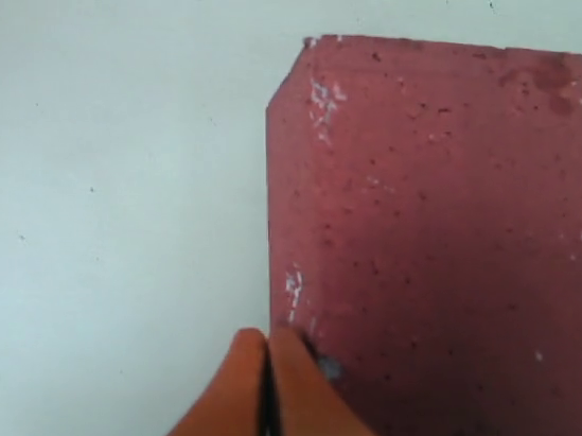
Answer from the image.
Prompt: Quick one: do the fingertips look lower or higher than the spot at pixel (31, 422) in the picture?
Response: Higher.

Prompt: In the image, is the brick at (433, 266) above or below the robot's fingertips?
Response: Above.

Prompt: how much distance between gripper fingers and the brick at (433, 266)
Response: About 1.7 inches.

